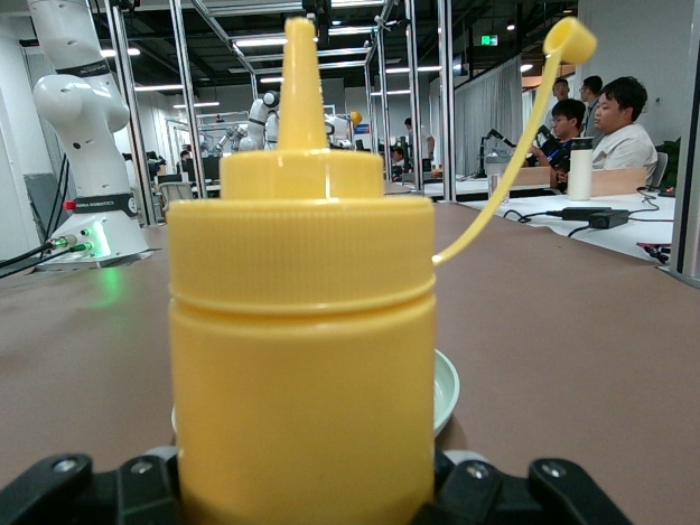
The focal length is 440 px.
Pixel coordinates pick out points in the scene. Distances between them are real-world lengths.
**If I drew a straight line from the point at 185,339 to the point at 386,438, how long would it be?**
4.3cm.

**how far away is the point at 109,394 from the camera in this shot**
36.9cm.

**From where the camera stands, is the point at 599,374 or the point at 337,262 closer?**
The point at 337,262.

